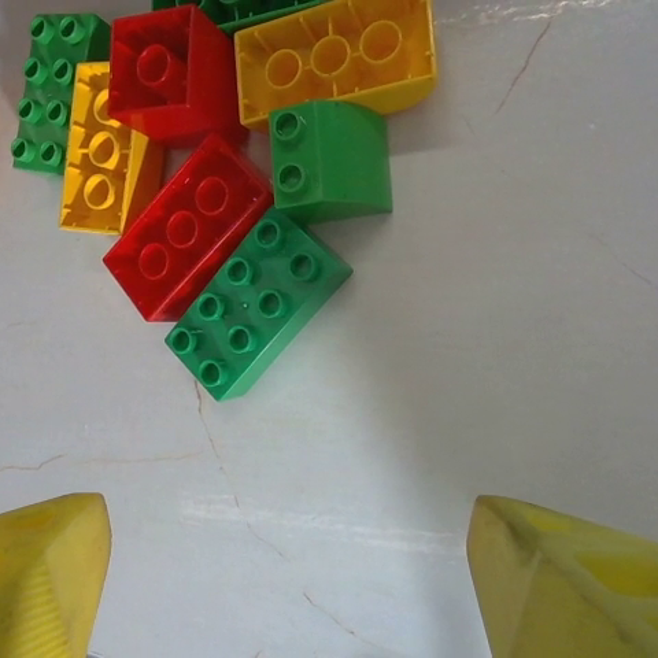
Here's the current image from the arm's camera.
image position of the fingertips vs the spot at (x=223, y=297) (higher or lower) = lower
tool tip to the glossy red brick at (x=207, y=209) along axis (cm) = 11.5
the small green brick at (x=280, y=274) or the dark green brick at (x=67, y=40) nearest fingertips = small green brick
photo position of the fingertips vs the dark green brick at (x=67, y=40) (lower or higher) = lower
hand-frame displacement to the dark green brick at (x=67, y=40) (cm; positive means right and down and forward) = (-8.7, -7.9, 16.7)
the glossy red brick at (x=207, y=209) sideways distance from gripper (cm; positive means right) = -2.8
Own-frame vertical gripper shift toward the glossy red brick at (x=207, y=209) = up
